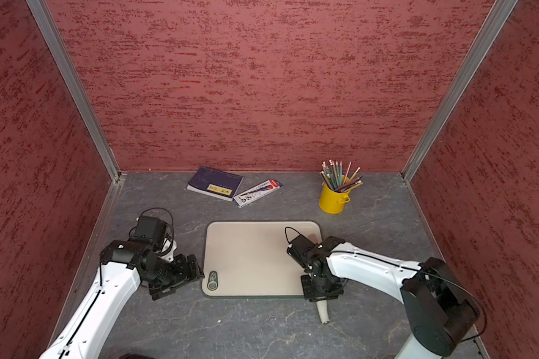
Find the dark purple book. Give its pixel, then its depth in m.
(211, 183), 1.187 m
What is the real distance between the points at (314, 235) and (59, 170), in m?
0.82
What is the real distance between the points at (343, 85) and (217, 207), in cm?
59.0
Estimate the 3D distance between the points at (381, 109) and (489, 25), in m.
0.33
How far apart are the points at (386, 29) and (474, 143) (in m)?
0.43
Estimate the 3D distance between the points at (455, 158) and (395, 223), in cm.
28.4
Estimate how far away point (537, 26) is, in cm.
71.4
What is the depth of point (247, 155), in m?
1.21
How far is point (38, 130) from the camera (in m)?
0.82
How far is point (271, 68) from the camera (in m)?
0.93
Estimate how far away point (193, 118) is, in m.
1.07
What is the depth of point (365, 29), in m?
0.84
